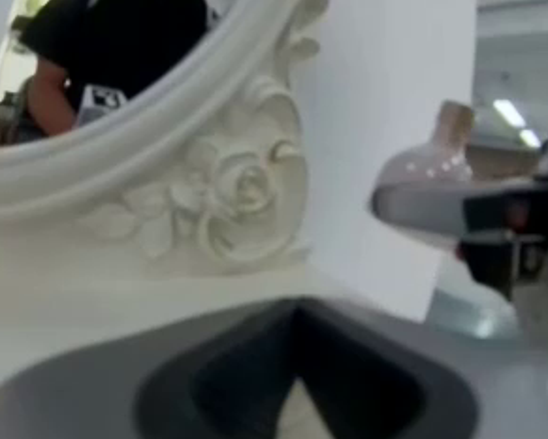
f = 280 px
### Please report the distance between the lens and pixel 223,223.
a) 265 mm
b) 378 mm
a

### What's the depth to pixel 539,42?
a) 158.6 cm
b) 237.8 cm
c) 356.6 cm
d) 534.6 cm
a

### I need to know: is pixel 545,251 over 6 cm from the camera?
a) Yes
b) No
a

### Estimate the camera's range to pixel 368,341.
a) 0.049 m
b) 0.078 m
b

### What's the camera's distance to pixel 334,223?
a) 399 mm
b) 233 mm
a

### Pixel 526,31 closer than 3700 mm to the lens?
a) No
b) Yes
b

